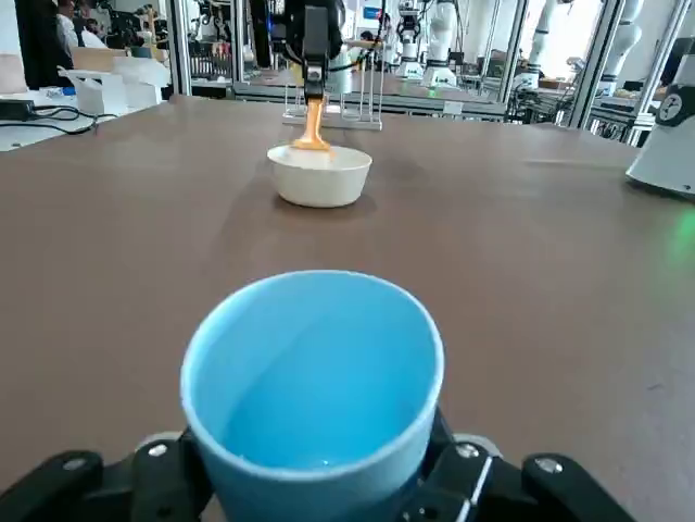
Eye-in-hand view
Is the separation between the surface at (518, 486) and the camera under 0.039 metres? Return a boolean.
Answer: False
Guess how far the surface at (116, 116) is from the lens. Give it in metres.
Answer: 0.897 metres.
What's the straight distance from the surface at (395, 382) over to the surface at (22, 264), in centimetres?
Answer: roughly 30.3 centimetres
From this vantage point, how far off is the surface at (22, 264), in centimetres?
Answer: About 30.3 centimetres from the camera.
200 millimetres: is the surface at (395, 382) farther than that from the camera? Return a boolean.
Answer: False
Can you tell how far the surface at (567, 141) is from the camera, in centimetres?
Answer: That's 101.6 centimetres.
